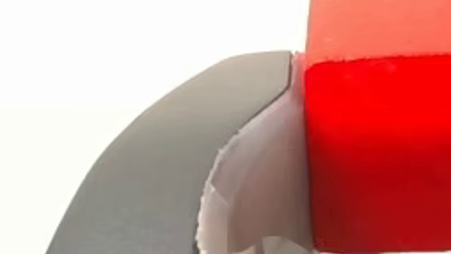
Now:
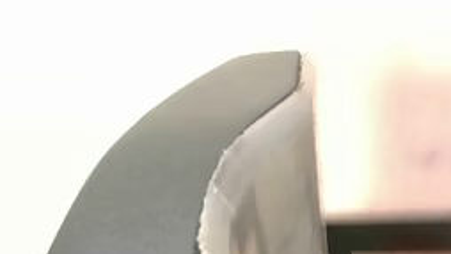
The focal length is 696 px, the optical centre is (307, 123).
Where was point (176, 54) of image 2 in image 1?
[185, 3]
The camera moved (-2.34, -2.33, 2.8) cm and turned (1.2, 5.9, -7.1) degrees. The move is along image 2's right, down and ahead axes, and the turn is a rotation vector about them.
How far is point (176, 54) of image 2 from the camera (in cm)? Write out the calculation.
Same point in image 1: (185, 3)
Lens distortion: small
With the camera's turn undone = (185, 3) rotated by (-1.2, -5.9, 7.1) degrees = (126, -4)
Disparity in y = -4 − 54 = -58 px
Pixels from centre = -4 − 123 = -127 px
Depth = (focal length × move down − pixels from centre × move ahead) / disparity = (696 × (-2.33) − (-127) × 2.8) / (-58) = (-1621.68 − (-355.6)) / (-58) = -1266.08 / (-58) = 21.8 cm
